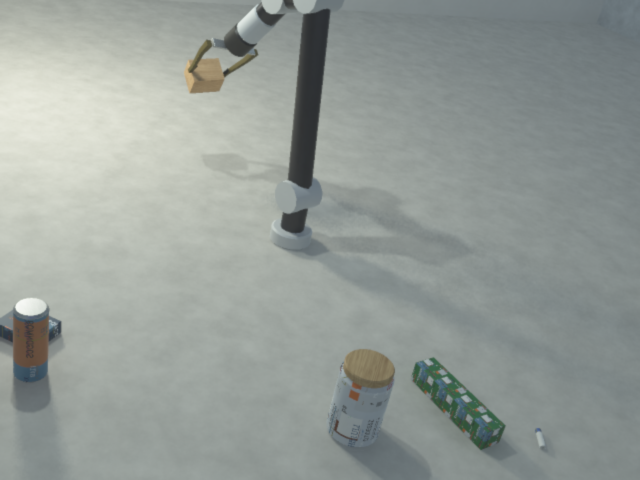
the can at x=30, y=340 depth (from camera) - 1.2 m
the block at x=204, y=76 depth (from camera) - 1.9 m
the jar at x=360, y=398 depth (from camera) - 1.2 m
the box at x=458, y=403 depth (from camera) - 1.4 m
the point at x=296, y=226 depth (from camera) - 1.8 m
